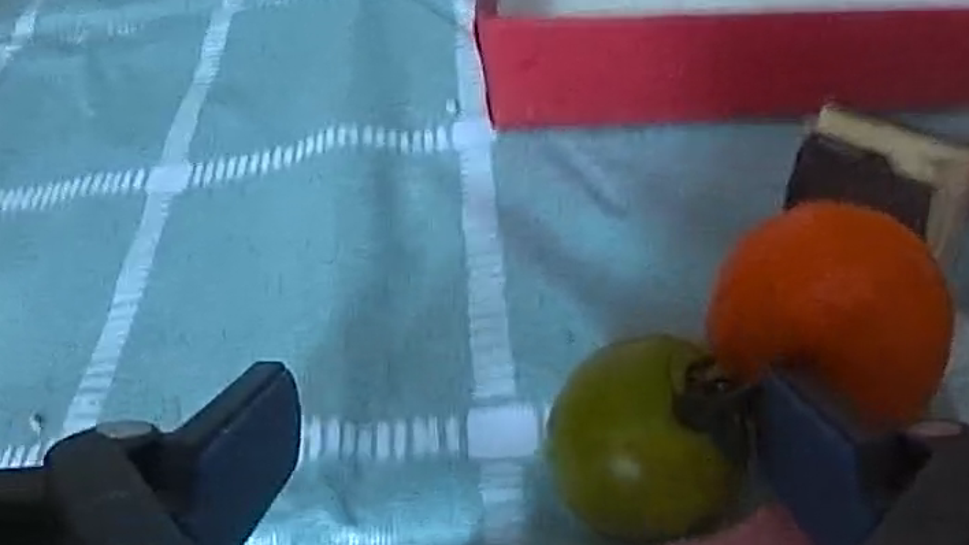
Seen from the wrist camera, is moving the glossy green tomato at pixel (643, 455) toward the smooth orange at pixel (834, 310) a move to the right or to the left?
right

Please say whether the glossy green tomato at pixel (643, 455) is too wide for gripper fingers that open to 0.038m.
No

In the image, should the smooth orange at pixel (834, 310) move up or down to reach the glossy green tomato at pixel (643, 455)?
down

